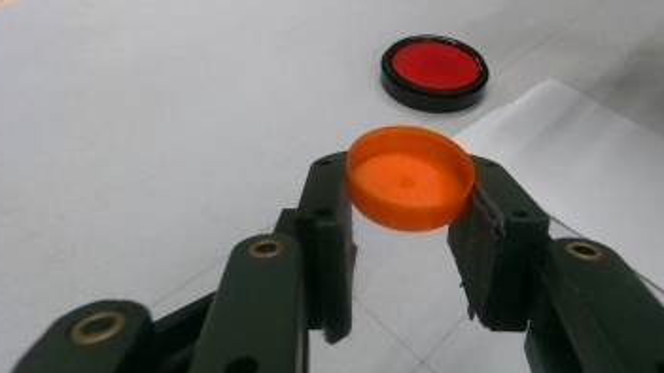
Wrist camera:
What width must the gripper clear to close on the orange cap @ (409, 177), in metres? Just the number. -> 0.032
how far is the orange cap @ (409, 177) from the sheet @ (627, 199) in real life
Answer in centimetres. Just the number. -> 16.6
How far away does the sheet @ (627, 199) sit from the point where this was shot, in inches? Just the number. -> 8.6
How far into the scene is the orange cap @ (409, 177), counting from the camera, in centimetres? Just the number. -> 10.9
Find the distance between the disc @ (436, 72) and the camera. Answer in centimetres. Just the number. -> 25.7
